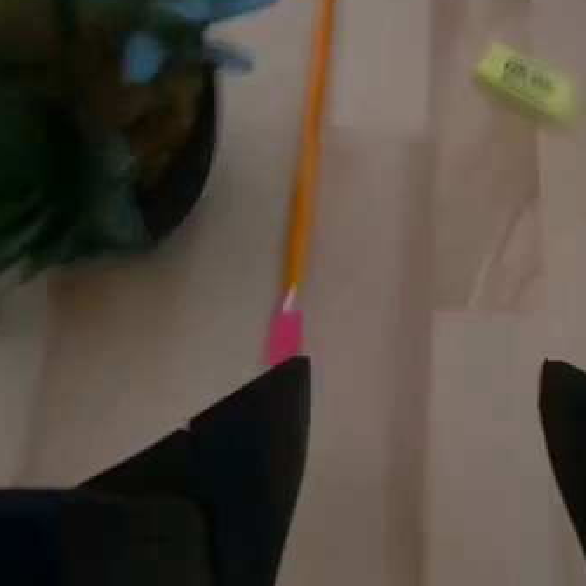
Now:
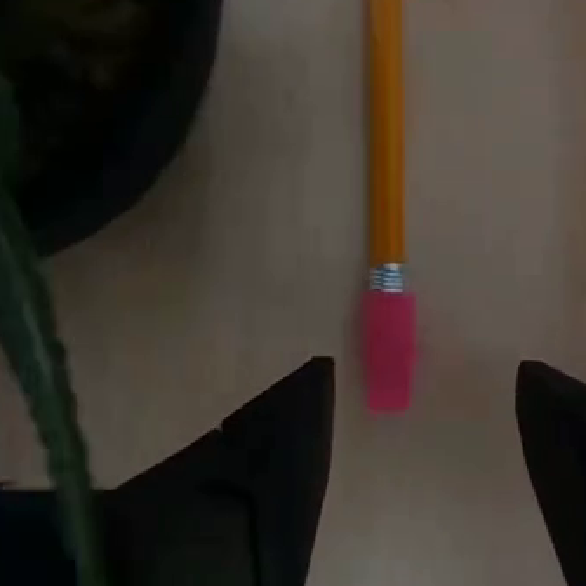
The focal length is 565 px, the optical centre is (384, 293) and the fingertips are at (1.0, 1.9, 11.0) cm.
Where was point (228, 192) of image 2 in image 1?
[208, 247]
